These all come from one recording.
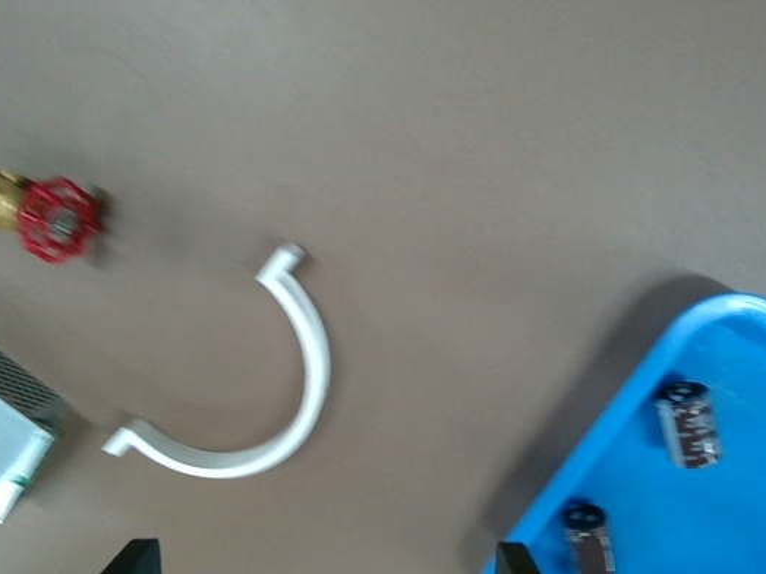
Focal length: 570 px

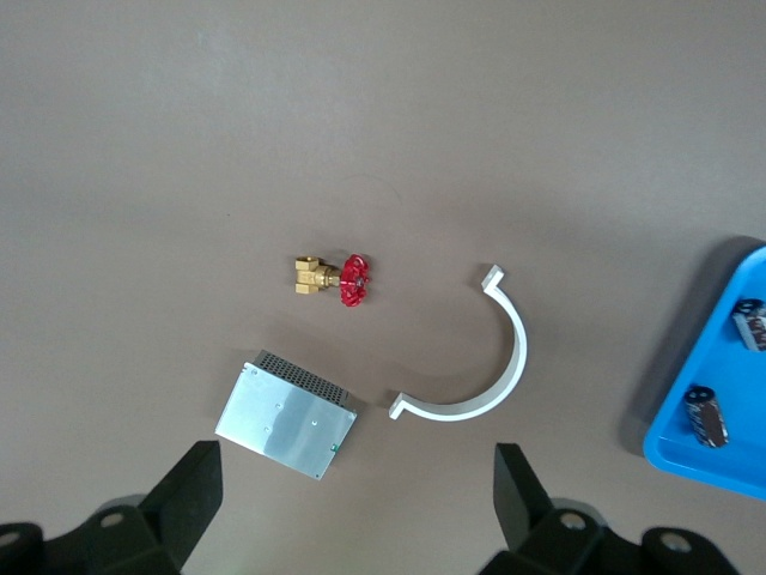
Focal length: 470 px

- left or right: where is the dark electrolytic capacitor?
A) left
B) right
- B
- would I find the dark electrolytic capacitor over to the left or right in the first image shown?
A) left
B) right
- B
